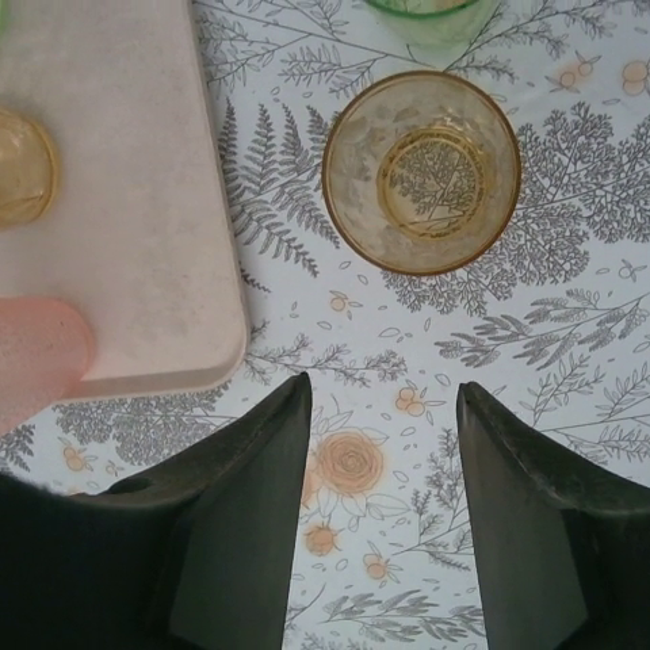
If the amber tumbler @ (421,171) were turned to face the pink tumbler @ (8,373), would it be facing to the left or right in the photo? left
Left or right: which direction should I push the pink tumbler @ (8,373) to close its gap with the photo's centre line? right
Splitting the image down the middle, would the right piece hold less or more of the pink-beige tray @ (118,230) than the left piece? less
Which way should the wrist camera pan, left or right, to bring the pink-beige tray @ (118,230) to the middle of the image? left
